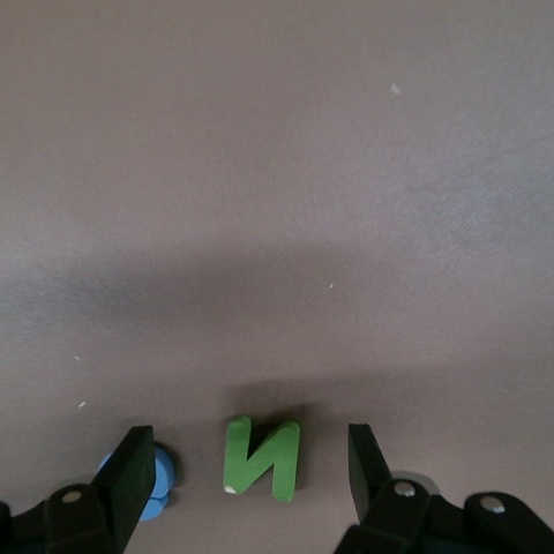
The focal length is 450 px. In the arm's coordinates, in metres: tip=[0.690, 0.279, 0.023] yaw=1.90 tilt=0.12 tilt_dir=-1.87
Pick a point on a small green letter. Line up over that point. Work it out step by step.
Small green letter: at (278, 450)
Where the gripper would land: (259, 417)
Gap right in the picture ≈ 0.009 m
Gap up in the picture ≈ -0.011 m
Picture right, in the arm's axes = (cos(yaw), sin(yaw)) = (cos(1.90), sin(1.90)) = (-0.323, 0.946)
Picture up, in the arm's axes = (-sin(yaw), cos(yaw)) = (-0.946, -0.323)
Move = gap right · picture right + gap up · picture up = 0.009 · (-0.323, 0.946) + (-0.011) · (-0.946, -0.323) = (0.007, 0.012) m
Goal = tip + move = (0.690, 0.279) + (0.007, 0.012) = (0.697, 0.291) m
Length of the move = √(0.007² + 0.012²) = 0.014 m
Lined up before the move (within 0.02 m)? 0.014 < 0.02, so yes
